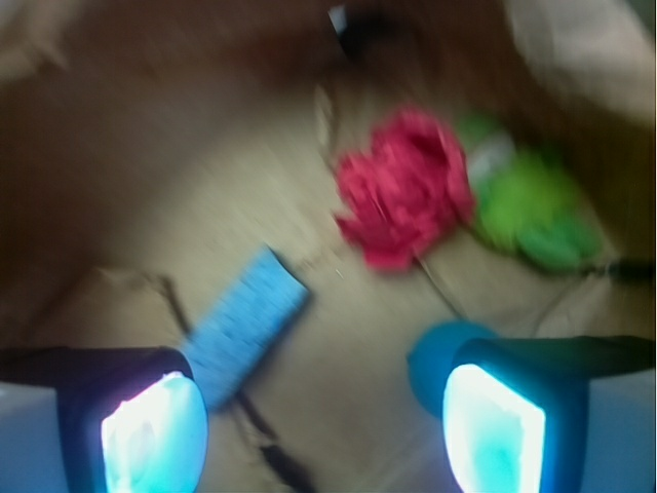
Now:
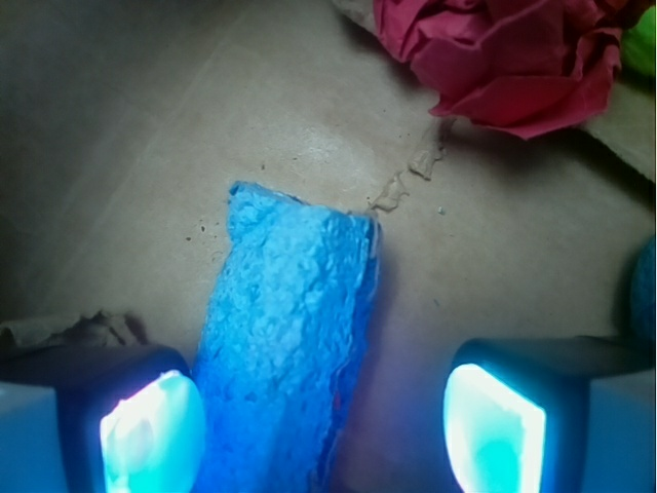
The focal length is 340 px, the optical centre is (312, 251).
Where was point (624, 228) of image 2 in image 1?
[434, 315]
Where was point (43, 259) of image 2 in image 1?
[129, 234]
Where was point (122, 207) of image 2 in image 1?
[178, 219]
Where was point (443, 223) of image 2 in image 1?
[338, 281]
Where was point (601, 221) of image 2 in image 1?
[422, 306]
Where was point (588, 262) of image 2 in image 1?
[405, 325]
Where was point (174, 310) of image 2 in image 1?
[191, 282]
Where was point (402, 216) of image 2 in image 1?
[319, 271]
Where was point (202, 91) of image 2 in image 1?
[238, 167]
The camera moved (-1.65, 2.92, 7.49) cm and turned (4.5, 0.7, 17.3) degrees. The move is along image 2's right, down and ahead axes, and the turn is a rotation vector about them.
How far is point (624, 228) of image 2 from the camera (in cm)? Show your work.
Same point in image 1: (434, 315)
Lens distortion: too large to triangulate
Estimated depth: about 7.9 cm
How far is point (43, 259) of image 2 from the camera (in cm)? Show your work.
Same point in image 1: (129, 234)
Lens distortion: too large to triangulate
Estimated depth: about 8.5 cm
